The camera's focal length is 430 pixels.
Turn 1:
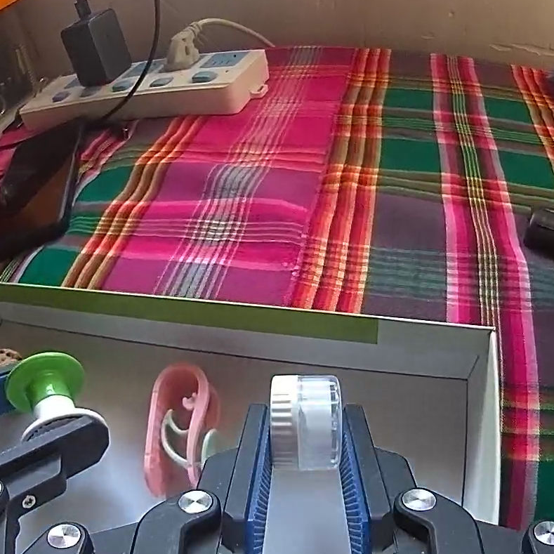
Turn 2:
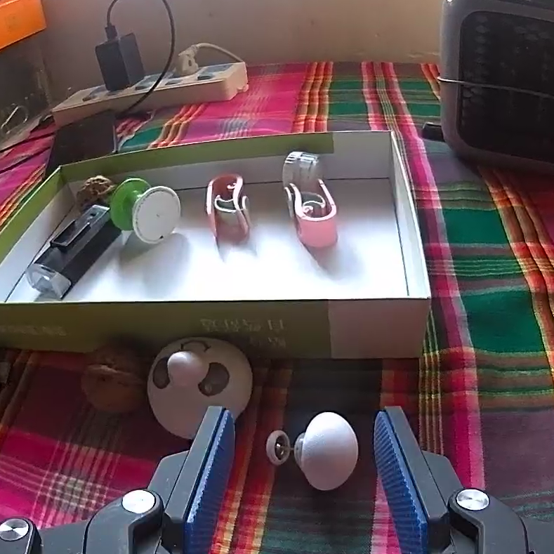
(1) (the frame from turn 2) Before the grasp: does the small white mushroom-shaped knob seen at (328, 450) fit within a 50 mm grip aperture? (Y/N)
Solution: Y
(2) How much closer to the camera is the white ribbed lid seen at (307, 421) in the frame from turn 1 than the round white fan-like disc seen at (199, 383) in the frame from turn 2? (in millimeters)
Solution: 47 mm
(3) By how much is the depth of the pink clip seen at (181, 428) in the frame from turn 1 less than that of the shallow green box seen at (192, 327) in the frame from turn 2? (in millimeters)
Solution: 26 mm
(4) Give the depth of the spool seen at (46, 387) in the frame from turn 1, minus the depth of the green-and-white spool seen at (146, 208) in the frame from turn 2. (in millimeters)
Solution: -92 mm
